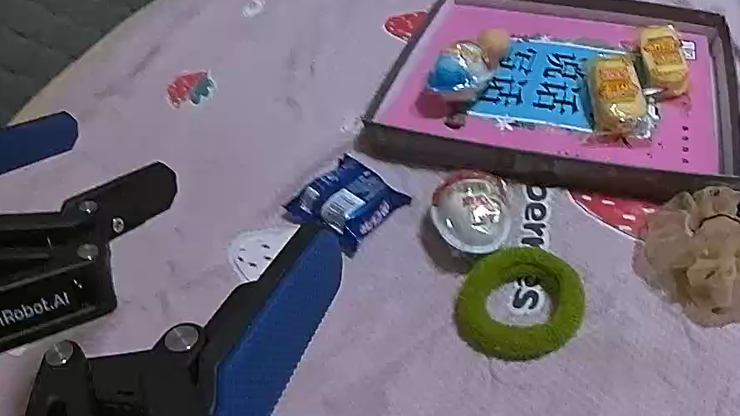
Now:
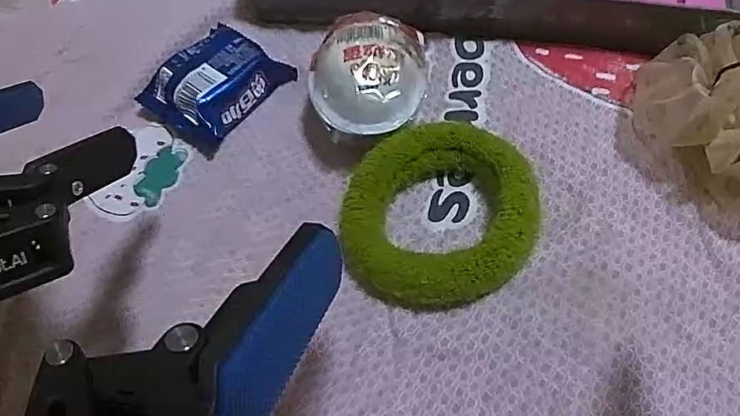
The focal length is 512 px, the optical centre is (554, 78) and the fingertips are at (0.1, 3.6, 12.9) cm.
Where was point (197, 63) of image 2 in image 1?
[337, 187]
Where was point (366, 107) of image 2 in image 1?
[478, 236]
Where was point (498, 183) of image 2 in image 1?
[559, 286]
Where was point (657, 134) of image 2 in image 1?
[659, 260]
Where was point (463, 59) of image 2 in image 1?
[532, 200]
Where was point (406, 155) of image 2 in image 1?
[500, 267]
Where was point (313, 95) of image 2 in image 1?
[437, 223]
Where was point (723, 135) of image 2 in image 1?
[699, 262]
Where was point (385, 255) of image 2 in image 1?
[486, 326]
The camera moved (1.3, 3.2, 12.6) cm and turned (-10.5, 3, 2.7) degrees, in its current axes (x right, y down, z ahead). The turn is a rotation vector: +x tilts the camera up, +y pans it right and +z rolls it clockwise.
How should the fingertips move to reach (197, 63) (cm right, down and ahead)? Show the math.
Match in image 1: (337, 187)
Lens distortion: too large to triangulate
Depth ≈ 22.1 cm
Right of the camera ≈ -18.8 cm
Down from the camera ≈ -0.8 cm
Offset = (right, down, depth) − fingertips = (-18.8, -0.8, 22.1) − (0.1, 3.6, 12.9) = (-18.9, -4.4, 9.2) cm
Is that point where the fingertips would close? no
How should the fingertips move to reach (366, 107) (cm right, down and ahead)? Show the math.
Match in image 1: (478, 236)
Lens distortion: small
Without the rotation = (478, 236) rotated by (10.5, -3, -2.7) degrees = (459, 142)
Disparity in x = 459 − 366 = 93 px
Pixels from centre = 459 − 554 = -95 px
Depth = (focal length × move right − pixels from centre × move ahead) / disparity = (512 × 1.3 − (-95) × 12.6) / 93 = (665.6 − (-1197)) / 93 = 1862.6 / 93 = 20.0 cm
Right of the camera ≈ -7.7 cm
Down from the camera ≈ 1.2 cm
Offset = (right, down, depth) − fingertips = (-7.7, 1.2, 20.0) − (0.1, 3.6, 12.9) = (-7.8, -2.4, 7.1) cm
Is that point where the fingertips would close? no
